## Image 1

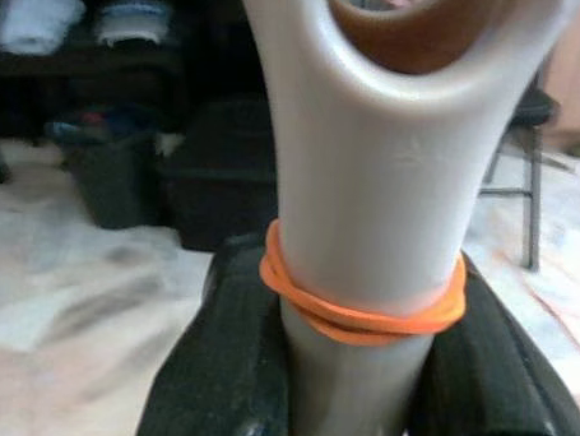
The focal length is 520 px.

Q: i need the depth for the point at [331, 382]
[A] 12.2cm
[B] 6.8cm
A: [B] 6.8cm
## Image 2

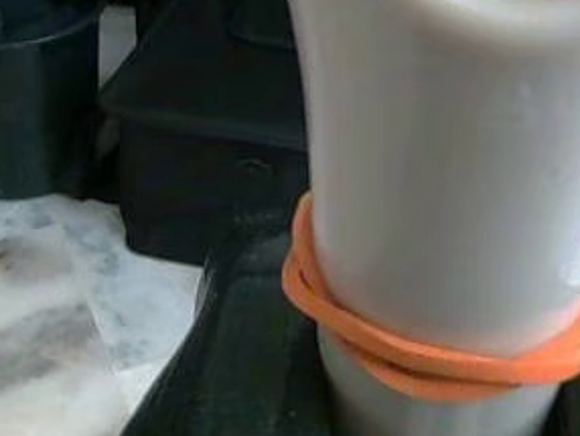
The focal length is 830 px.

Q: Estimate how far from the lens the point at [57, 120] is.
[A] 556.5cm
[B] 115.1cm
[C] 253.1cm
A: [B] 115.1cm
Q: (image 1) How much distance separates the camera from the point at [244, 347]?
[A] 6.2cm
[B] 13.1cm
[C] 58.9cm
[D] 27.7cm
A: [A] 6.2cm
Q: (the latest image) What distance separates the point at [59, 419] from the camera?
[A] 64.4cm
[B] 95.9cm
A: [B] 95.9cm
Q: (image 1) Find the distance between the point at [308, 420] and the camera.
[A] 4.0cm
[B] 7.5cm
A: [B] 7.5cm
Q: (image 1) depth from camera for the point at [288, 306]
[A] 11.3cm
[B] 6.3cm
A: [B] 6.3cm
